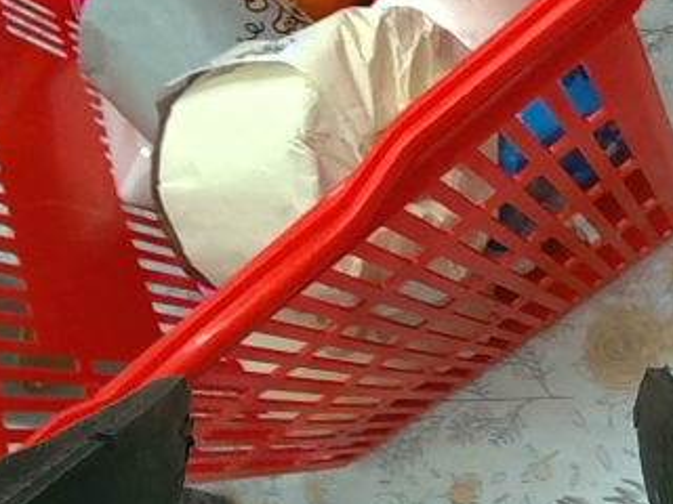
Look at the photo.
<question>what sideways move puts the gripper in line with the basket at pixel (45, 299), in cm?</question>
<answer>18.6 cm to the left.</answer>
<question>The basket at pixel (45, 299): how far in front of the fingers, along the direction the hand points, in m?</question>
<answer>0.176 m.</answer>
